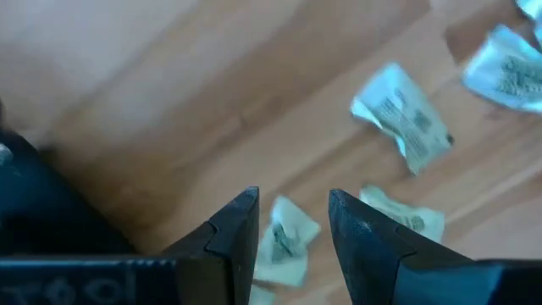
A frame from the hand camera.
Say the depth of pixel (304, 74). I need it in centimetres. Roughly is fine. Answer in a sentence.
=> In camera coordinates, pixel (304, 74) has a depth of 14 centimetres.
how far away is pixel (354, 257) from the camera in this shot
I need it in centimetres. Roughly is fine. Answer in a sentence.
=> From the lens, pixel (354, 257) is about 8 centimetres away.
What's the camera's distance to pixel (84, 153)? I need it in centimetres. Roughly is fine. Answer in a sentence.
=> From the viewpoint of this photo, pixel (84, 153) is 15 centimetres away.
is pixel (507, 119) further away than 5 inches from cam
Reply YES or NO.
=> YES
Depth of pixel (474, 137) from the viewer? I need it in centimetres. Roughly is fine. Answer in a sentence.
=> From the viewpoint of this photo, pixel (474, 137) is 16 centimetres away.
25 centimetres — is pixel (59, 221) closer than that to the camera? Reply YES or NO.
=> YES
